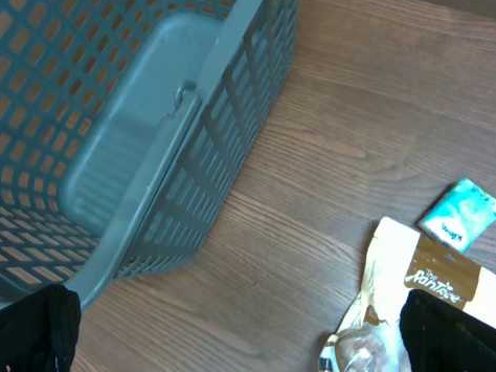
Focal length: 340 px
Q: What's the real length of the small teal pack, longest dimension?
1: 0.254 m
2: 0.041 m
3: 0.075 m
4: 0.138 m
A: 3
Q: Of the grey plastic basket and the small teal pack, which has the smaller depth?
1: the grey plastic basket
2: the small teal pack
A: 2
